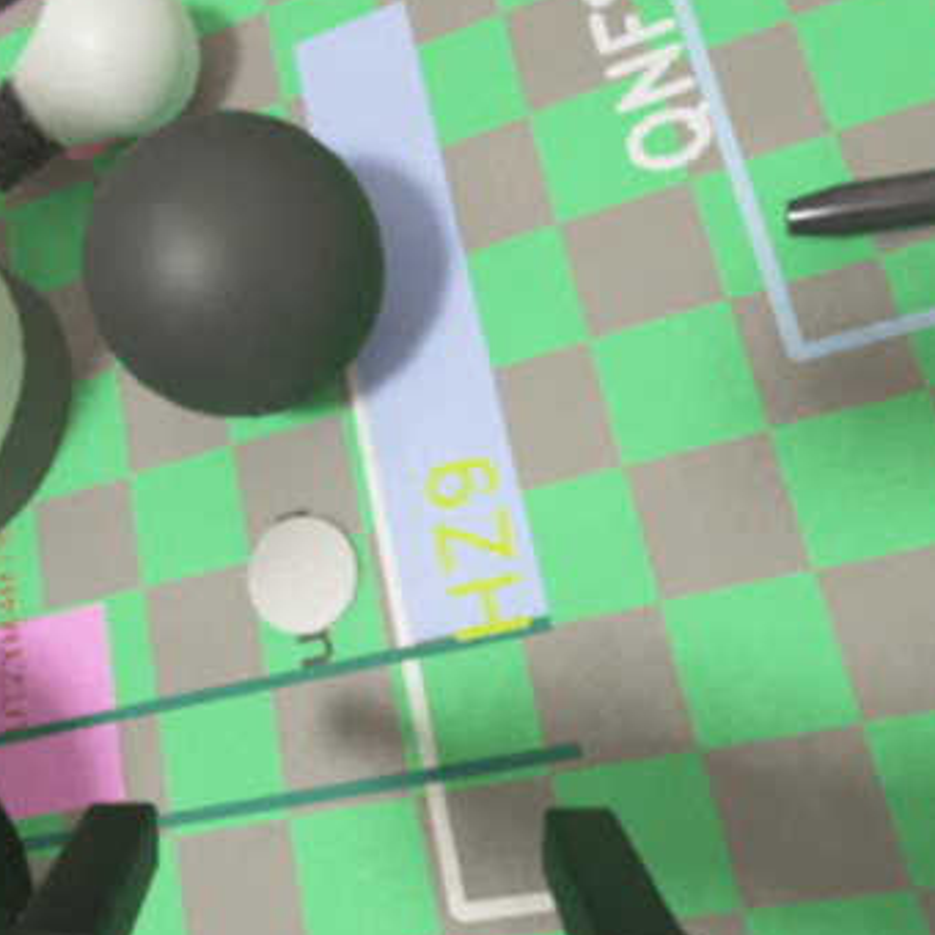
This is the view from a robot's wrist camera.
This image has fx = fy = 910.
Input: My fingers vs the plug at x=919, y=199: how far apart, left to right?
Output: Around 8.0 cm right.
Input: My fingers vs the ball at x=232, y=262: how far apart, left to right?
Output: Around 1.6 cm left.
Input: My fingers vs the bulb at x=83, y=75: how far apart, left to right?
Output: Around 4.8 cm left.
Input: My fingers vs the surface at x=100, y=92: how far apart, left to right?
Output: Around 4.5 cm left.
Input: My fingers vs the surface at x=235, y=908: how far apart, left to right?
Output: Around 1.9 cm left.
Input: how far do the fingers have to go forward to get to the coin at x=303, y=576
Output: The coin at x=303, y=576 is 5.1 cm ahead.
